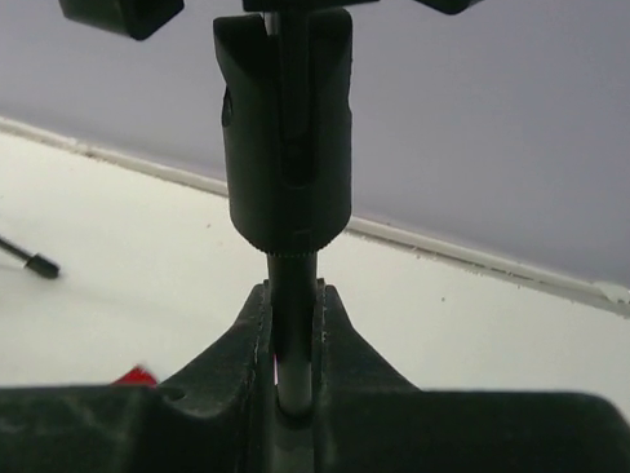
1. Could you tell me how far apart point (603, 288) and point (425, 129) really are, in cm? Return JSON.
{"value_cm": 20.9}
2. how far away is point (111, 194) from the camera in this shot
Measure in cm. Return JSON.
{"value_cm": 44.5}
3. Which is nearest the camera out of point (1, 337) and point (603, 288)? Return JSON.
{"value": "point (1, 337)"}
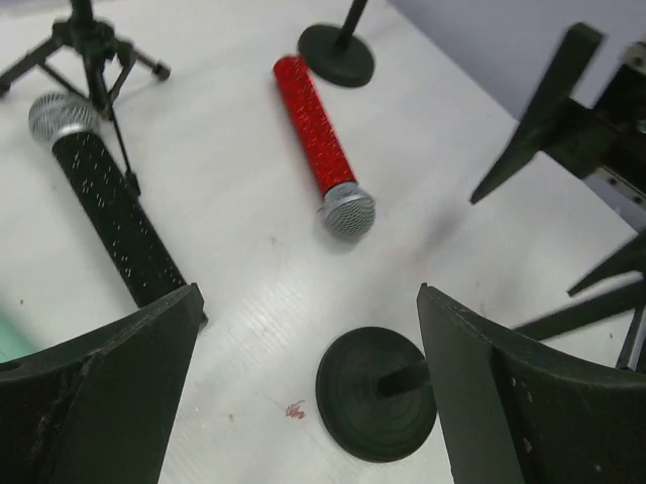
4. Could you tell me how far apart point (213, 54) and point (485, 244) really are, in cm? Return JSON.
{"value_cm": 39.4}
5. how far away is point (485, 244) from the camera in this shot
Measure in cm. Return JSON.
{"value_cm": 47.3}
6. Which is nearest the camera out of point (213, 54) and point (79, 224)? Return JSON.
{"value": "point (79, 224)"}
